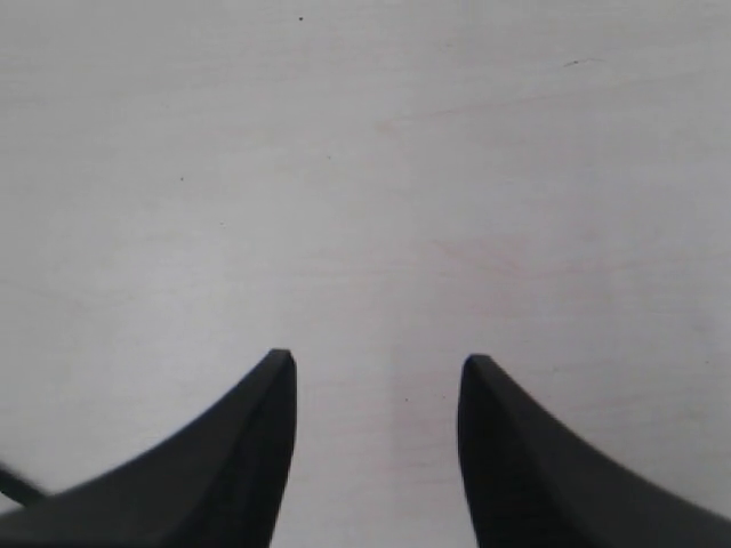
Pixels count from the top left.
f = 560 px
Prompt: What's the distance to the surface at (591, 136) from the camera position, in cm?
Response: 25.8 cm.

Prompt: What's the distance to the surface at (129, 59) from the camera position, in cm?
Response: 25.9 cm.

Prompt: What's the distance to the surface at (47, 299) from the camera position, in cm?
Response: 23.9 cm.

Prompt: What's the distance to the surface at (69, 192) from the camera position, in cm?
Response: 24.7 cm.

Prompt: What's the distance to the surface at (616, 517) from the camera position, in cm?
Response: 6.2 cm.

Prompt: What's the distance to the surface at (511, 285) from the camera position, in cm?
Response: 24.5 cm.

